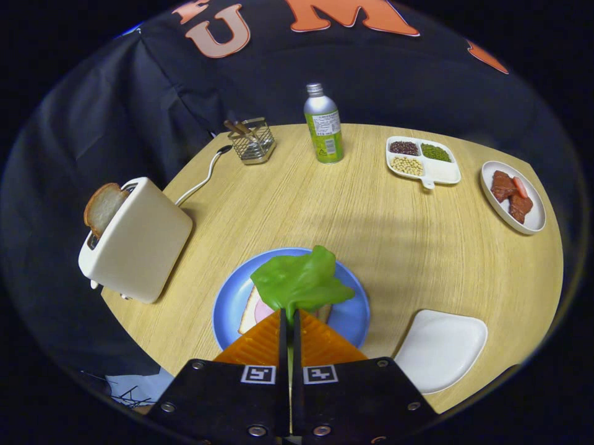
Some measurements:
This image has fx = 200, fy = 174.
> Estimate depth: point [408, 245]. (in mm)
266
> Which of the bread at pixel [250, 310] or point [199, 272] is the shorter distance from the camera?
bread at pixel [250, 310]
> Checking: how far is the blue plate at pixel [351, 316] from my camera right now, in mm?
210
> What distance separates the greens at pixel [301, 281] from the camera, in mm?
157
